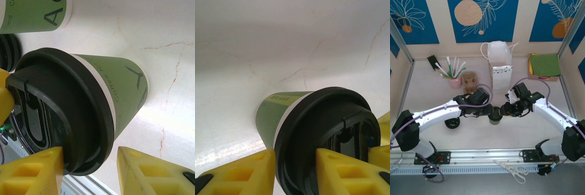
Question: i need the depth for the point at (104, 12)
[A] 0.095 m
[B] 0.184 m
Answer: B

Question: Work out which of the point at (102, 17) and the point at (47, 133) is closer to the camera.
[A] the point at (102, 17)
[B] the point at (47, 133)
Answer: B

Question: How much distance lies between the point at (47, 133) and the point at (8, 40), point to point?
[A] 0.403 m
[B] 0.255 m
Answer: B

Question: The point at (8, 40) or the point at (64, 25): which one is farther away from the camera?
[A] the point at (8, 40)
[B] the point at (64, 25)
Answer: A

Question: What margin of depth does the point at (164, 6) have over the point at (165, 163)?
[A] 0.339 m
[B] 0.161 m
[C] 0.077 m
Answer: C

